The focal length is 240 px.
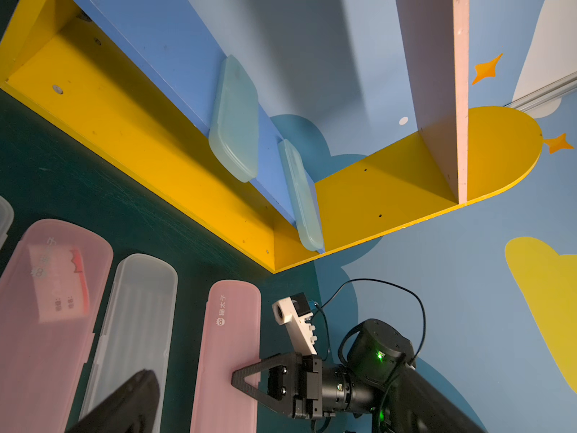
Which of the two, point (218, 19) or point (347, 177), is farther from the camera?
point (347, 177)

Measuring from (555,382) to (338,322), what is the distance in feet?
1.637

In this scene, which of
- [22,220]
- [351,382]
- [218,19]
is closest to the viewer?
[22,220]

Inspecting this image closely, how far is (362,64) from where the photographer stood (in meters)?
0.582

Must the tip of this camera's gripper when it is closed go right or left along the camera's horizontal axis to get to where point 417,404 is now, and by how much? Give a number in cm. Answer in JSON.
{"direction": "right", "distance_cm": 4.4}

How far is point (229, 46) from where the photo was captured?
0.503m

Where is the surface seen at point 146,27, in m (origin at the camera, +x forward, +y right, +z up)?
(0.250, -0.143, 0.175)

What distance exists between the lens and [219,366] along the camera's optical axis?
0.284m

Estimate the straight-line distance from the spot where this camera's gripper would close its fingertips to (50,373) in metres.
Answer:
0.232

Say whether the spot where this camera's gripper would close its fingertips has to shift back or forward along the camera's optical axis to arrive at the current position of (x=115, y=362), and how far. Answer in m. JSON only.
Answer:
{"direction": "forward", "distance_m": 0.139}

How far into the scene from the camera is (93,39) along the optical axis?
347 millimetres

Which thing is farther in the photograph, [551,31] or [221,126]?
[551,31]

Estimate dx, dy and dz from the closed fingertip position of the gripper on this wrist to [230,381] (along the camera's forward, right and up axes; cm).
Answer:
(18.8, -6.6, -13.1)

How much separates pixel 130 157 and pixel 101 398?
0.273 meters

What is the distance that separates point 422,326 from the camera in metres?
0.697

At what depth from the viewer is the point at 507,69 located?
661 mm

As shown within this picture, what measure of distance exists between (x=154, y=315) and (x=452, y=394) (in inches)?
29.40

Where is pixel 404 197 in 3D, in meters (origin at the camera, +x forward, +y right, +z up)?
(0.492, 0.228, 0.033)

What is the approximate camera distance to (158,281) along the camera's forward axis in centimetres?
30.3

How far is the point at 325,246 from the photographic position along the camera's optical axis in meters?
0.534

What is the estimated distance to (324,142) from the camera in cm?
75.8

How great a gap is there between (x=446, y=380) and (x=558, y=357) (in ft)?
0.768

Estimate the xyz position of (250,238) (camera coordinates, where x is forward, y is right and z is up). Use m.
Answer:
(0.531, -0.085, -0.048)

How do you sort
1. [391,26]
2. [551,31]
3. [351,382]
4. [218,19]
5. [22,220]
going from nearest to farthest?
1. [22,220]
2. [351,382]
3. [218,19]
4. [391,26]
5. [551,31]

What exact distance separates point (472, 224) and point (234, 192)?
2.236 ft

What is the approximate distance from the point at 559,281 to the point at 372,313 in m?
0.442
